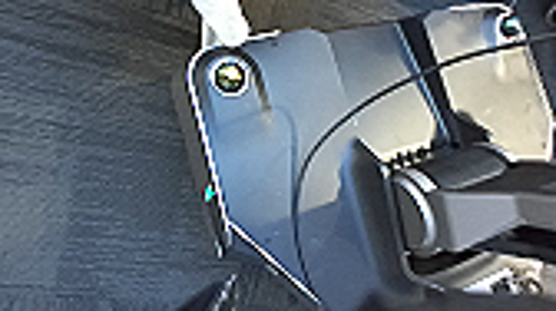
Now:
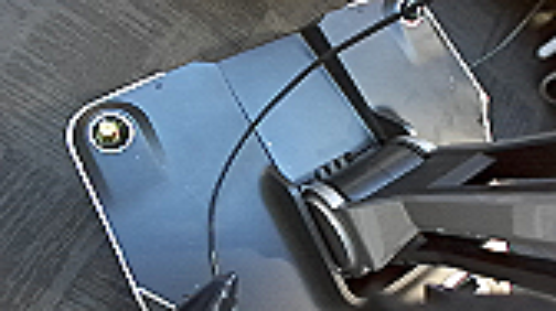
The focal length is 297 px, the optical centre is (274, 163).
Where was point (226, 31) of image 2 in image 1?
hidden
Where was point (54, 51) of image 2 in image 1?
[84, 131]
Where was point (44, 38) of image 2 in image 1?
[68, 122]
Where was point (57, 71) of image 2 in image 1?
[97, 150]
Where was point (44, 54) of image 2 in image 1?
[77, 138]
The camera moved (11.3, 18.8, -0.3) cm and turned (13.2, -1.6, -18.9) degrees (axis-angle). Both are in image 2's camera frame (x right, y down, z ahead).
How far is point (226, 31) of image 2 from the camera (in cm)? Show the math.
Match in image 1: hidden, so can't triangulate
Estimated depth ≈ 71.0 cm
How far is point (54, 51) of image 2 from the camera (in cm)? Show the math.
Match in image 1: (84, 131)
Lens distortion: small
Without the rotation = (84, 131) rotated by (-13.2, 1.6, 18.9) degrees = (108, 142)
Parallax in y = 142 - 51 = 91 px
Pixels from centre = 142 - 163 = -21 px
Depth = (focal length * move down - pixels from centre * move ahead) / parallax = (297 * 18.8 - (-21) * (-0.3)) / 91 = (5583.6 - 6.3) / 91 = 5577.3 / 91 = 61.3 cm
